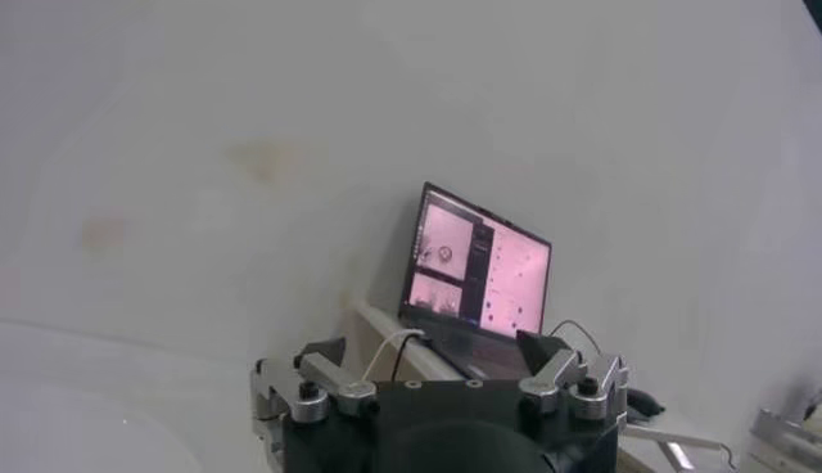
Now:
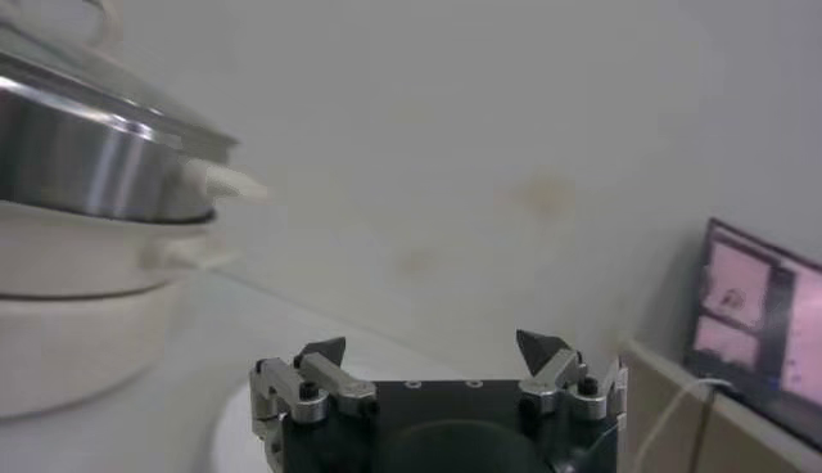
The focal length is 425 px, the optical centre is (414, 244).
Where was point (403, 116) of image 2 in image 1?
[63, 52]
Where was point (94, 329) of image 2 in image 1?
out of view
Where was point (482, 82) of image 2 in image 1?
[174, 23]
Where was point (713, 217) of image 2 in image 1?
[427, 182]
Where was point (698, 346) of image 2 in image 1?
[413, 300]
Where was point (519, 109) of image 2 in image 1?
[224, 60]
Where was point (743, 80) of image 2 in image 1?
[449, 56]
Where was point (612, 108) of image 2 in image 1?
[329, 70]
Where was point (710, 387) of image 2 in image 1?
[405, 336]
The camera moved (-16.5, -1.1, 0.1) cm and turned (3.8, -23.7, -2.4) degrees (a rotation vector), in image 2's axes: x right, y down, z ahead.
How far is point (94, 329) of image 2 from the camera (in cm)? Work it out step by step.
Same point in image 1: out of view, so can't triangulate
Depth by eye ≈ 29.3 cm
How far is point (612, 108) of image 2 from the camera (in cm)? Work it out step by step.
Same point in image 1: (329, 70)
Lens distortion: small
Corrected for the turn = (329, 70) rotated by (-3.8, 23.7, 2.4) degrees = (514, 102)
Disparity in x = 514 - 612 = -98 px
Pixels from centre = 514 - 414 = 100 px
Depth = (focal length * move right - pixels from centre * move ahead) / disparity = (425 * (-16.5) - 100 * 0.1) / (-98) = (-7012.5 - 10) / (-98) = -7022.5 / (-98) = 71.7 cm
